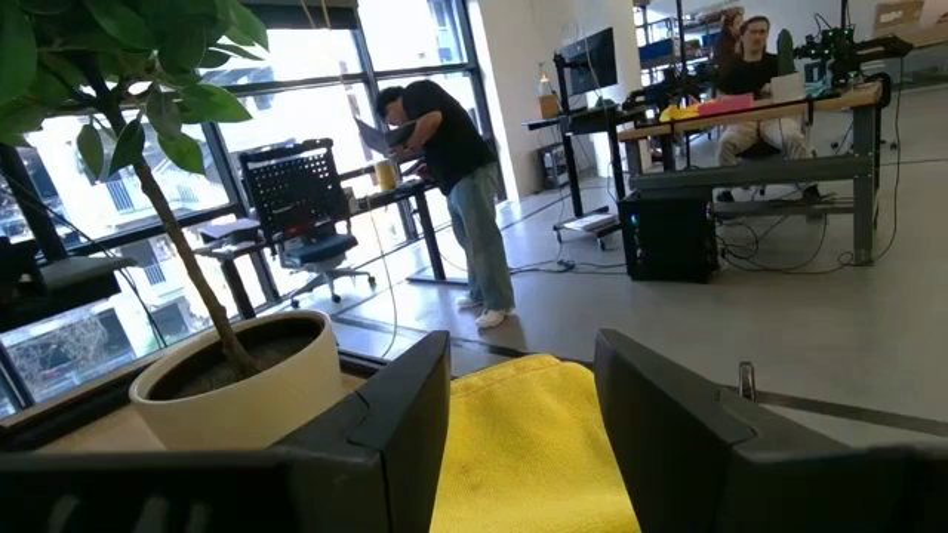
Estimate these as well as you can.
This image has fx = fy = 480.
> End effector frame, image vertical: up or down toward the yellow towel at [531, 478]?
down
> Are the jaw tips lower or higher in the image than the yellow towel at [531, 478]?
higher
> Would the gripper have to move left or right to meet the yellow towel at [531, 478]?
right
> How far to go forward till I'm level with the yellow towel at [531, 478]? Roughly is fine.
0.09 meters
